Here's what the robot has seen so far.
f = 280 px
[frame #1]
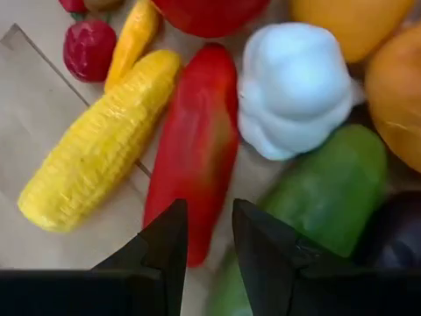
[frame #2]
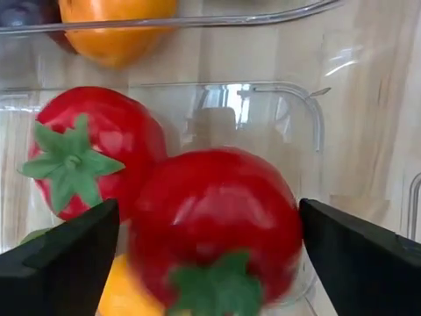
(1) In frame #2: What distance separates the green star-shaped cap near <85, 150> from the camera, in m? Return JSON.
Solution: {"answer_m": 0.117}
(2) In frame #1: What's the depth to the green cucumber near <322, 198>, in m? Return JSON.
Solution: {"answer_m": 0.129}
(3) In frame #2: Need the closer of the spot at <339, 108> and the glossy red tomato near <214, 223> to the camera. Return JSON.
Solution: {"answer": "glossy red tomato near <214, 223>"}
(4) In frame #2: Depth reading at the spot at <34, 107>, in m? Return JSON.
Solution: {"answer_m": 0.178}
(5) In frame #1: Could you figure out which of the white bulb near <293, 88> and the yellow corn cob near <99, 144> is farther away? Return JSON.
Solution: {"answer": "yellow corn cob"}
